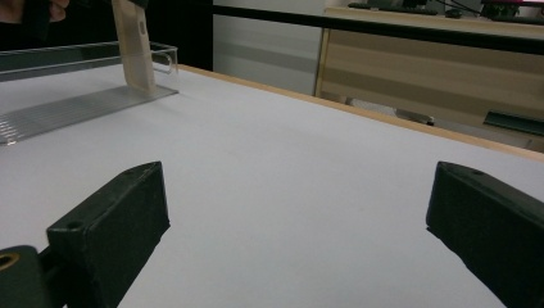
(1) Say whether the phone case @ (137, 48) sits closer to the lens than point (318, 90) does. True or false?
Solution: true
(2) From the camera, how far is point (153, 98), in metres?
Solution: about 0.44 m
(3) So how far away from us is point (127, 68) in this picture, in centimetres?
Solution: about 40 cm
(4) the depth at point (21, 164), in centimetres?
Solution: about 27 cm
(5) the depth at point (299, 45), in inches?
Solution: about 60 in
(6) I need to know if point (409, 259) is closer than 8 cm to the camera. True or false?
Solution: false
